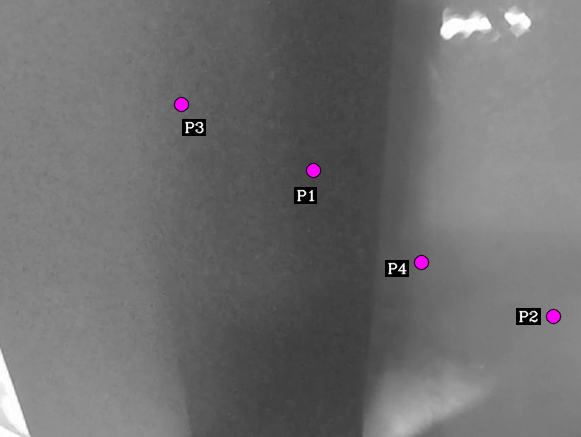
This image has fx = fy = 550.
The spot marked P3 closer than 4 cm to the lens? no
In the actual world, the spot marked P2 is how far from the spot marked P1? 3 cm
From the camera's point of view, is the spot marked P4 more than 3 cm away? yes
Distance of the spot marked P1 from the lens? 6 cm
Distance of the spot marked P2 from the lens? 6 cm
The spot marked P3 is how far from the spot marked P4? 3 cm
